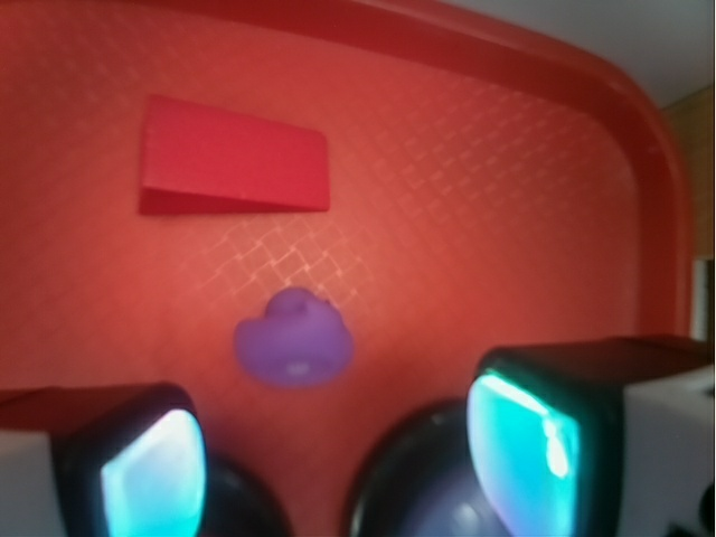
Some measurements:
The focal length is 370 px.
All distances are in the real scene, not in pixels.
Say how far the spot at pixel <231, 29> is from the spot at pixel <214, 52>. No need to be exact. About 1cm
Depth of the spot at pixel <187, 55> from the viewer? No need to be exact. About 13cm
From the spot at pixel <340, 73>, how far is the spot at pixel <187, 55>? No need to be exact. About 6cm
